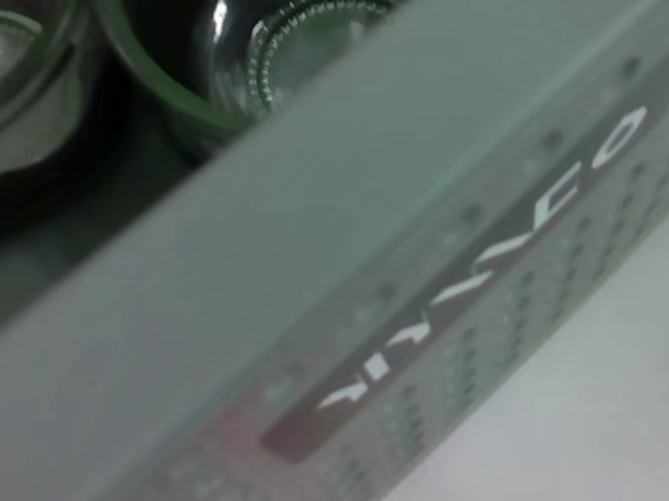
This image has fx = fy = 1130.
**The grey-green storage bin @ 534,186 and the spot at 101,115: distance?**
About 0.123 m apart.

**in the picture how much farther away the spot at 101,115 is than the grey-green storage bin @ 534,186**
Estimated 0.104 m.

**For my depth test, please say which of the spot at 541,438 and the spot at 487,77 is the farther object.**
The farther one is the spot at 541,438.

